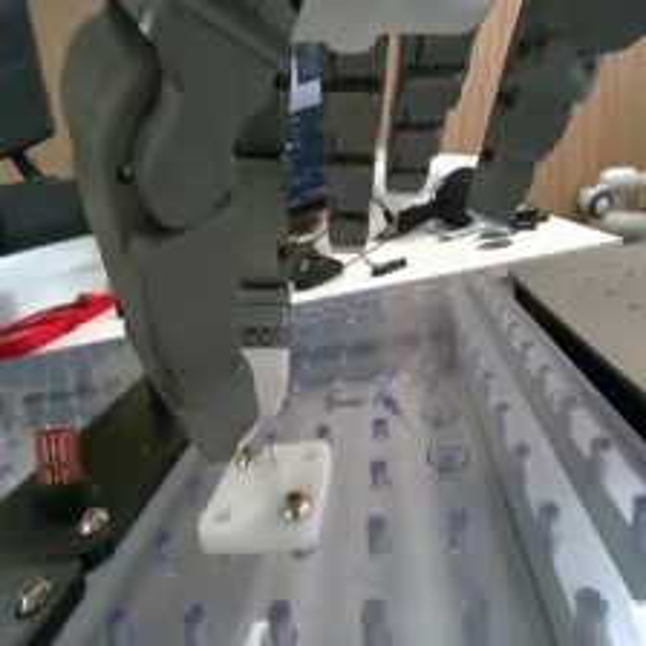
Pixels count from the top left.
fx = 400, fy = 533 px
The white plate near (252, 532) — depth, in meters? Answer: 0.121 meters.
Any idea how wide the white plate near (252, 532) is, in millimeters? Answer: 41 millimeters.
